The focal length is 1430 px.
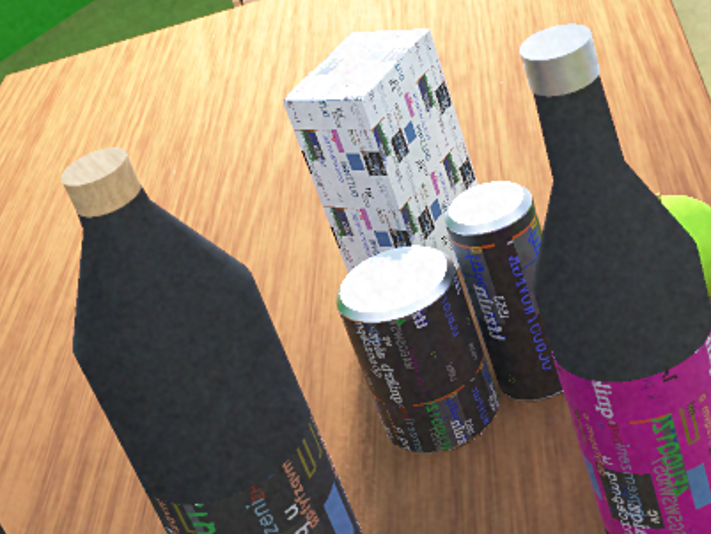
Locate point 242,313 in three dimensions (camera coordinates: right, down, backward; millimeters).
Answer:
(-50, 20, -627)

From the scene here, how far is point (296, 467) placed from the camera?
2.180 ft

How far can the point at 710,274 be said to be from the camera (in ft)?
2.906

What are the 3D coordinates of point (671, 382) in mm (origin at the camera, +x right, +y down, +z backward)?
(141, 51, -639)

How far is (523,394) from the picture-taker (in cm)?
88.3

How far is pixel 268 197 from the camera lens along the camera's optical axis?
123.0 cm

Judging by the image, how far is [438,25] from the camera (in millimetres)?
1422

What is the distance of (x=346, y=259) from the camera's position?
1.037 meters

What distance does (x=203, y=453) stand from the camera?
2.088ft

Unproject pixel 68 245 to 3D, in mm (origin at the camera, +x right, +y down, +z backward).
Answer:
(-256, -19, -1275)

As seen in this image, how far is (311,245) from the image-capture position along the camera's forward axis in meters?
1.138

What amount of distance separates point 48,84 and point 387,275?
0.891 meters

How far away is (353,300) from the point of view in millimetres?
841
